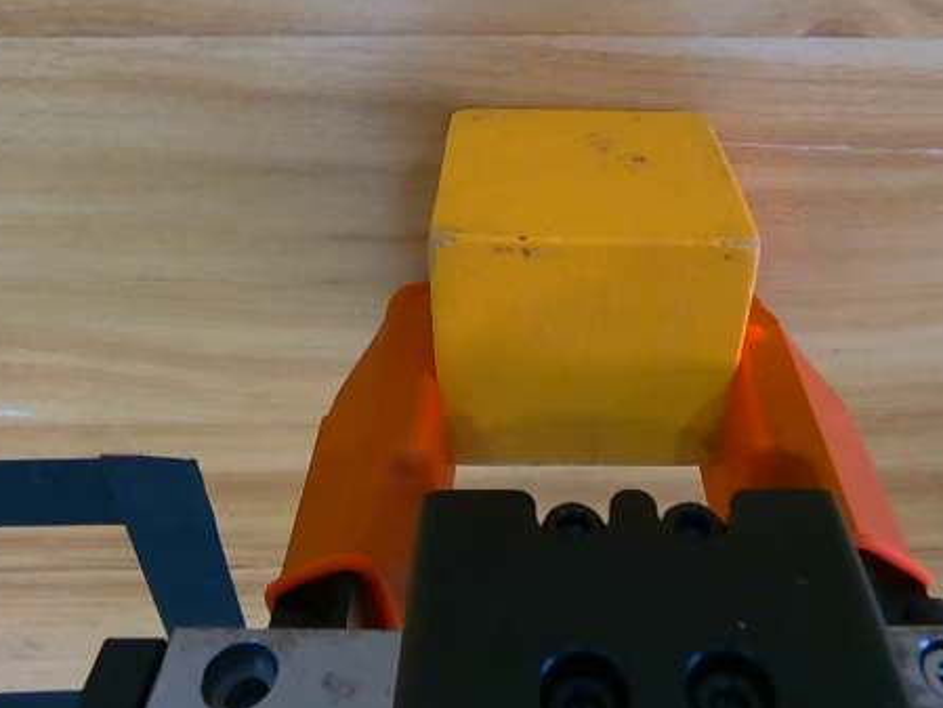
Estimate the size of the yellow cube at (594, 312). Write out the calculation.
Real span ≈ 5.3 cm
Edge pixels: (594, 112), (594, 463)
Span in the image = 463 − 112 = 351 px
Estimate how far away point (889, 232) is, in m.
0.14
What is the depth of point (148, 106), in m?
0.13
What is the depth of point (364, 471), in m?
0.10
